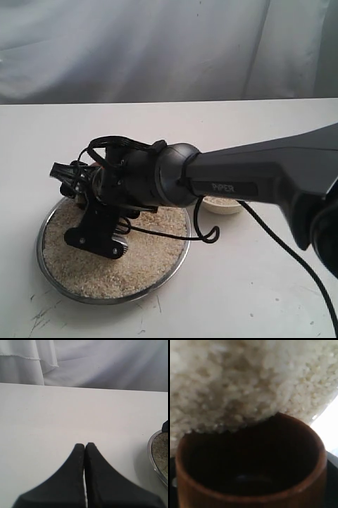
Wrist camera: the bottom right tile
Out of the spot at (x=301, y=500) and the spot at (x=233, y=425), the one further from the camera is the spot at (x=233, y=425).
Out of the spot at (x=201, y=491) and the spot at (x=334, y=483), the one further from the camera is the spot at (x=334, y=483).
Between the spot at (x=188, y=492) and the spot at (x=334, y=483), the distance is seven centimetres.
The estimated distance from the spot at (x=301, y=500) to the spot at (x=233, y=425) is five centimetres.
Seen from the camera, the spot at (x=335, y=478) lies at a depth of eight centimetres.
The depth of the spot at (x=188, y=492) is seven centimetres.
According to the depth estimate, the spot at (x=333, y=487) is nine centimetres from the camera.
